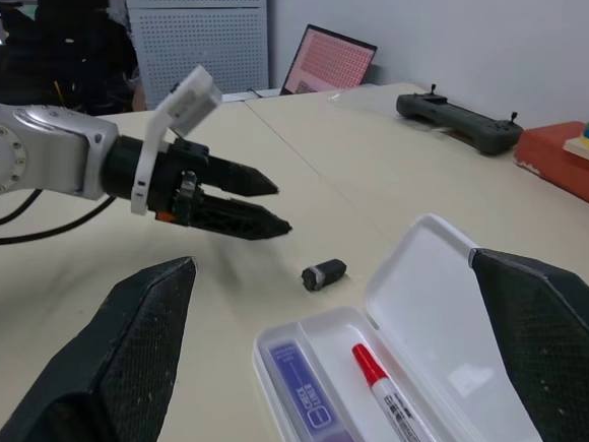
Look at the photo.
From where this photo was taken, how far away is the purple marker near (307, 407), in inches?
It's 9.8 inches away.
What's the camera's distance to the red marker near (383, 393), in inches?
Its depth is about 9.9 inches.
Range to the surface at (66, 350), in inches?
2.5 inches from the camera.
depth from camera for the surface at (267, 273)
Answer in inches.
Estimated at 14.1 inches.
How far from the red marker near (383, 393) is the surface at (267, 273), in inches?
About 5.8 inches.
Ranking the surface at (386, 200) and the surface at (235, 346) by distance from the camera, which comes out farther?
The surface at (386, 200) is the farther one.
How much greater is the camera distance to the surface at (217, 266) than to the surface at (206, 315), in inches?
1.9 inches.
